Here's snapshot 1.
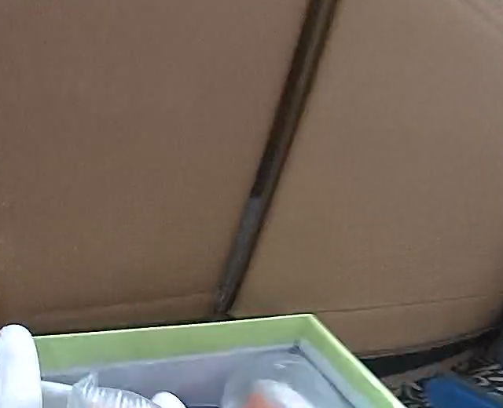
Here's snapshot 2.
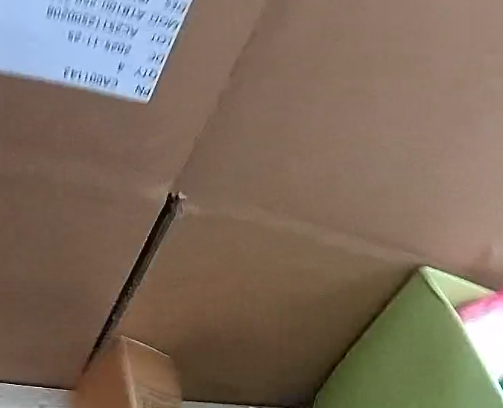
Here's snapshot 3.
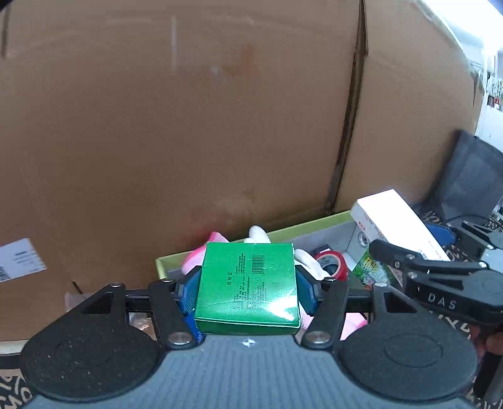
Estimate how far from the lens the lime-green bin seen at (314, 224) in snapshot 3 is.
289 millimetres.
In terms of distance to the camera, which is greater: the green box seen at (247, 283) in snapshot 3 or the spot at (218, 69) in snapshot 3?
The spot at (218, 69) in snapshot 3.
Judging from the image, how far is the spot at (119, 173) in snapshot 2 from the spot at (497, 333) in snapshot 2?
164 millimetres.
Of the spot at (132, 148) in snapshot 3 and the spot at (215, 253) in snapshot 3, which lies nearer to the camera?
The spot at (215, 253) in snapshot 3.
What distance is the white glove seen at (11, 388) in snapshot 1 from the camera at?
184 millimetres.
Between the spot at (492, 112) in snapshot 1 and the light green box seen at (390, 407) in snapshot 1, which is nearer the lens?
The light green box seen at (390, 407) in snapshot 1.
